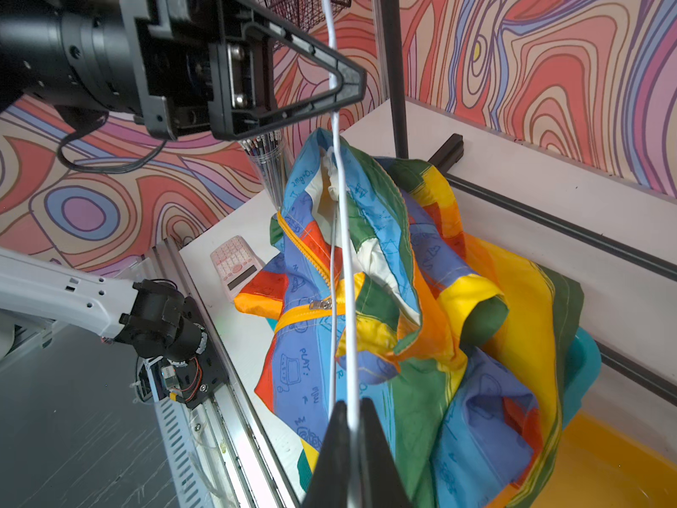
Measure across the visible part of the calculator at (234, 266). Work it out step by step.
Real span ≈ 7.9 cm
Edge pixels: (220, 278), (253, 253)
Span in the image = √((253 − 220)² + (278 − 253)²) = 41 px
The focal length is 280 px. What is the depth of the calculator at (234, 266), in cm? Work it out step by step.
Depth = focal length × real span ÷ span in the image = 280 × 7.9 ÷ 41 = 54.0 cm
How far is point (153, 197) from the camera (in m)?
0.63
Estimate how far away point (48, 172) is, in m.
0.50
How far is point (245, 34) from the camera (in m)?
0.15
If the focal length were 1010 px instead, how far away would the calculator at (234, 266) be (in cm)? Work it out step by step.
Depth = focal length × real span ÷ span in the image = 1010 × 7.9 ÷ 41 = 194.6 cm
